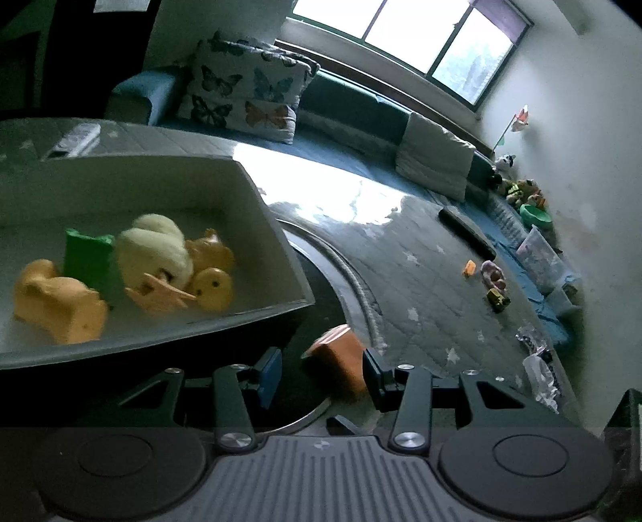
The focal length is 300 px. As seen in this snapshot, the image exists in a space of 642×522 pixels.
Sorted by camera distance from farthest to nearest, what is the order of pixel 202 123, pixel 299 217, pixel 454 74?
pixel 454 74 → pixel 202 123 → pixel 299 217

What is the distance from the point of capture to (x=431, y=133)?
167.4 centimetres

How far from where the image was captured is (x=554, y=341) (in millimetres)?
1225

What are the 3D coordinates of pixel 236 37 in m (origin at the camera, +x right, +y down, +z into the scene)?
(-0.446, -1.280, 1.118)

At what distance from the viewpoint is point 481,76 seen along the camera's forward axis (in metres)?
2.065

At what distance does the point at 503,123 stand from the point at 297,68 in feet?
6.353

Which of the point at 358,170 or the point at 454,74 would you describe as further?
the point at 454,74

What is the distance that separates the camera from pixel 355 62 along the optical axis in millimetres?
1902

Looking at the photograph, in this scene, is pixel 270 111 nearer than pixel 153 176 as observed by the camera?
No

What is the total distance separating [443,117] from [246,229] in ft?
8.004

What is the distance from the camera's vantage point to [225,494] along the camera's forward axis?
47 mm

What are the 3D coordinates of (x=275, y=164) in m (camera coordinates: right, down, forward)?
(-0.077, -0.196, 0.460)

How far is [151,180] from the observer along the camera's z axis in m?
0.249

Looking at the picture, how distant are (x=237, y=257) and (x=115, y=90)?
1.075 m

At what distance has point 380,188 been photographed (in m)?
0.565

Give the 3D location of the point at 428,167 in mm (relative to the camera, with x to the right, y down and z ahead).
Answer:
(696, -770, 1794)

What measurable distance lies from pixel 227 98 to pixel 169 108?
0.280m

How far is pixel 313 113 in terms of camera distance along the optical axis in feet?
5.181

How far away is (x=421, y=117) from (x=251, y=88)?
3.500 feet

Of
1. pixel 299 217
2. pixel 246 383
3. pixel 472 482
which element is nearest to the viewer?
pixel 472 482

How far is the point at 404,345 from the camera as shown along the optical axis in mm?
309

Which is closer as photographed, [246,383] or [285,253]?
[246,383]

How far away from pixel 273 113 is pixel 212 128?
0.310 m
